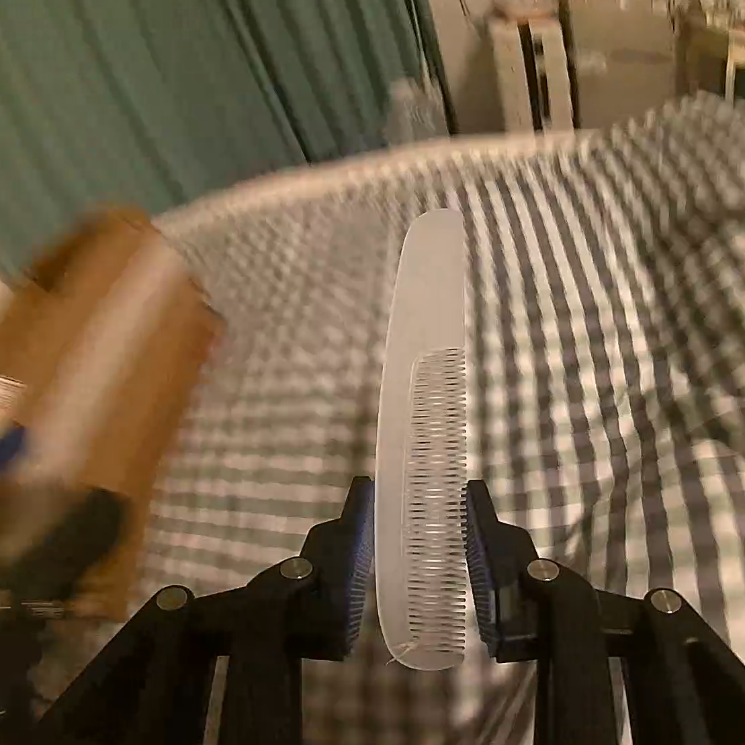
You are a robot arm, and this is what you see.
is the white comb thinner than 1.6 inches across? yes
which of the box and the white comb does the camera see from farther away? the box
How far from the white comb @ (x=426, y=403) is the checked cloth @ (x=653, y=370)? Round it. 5 inches
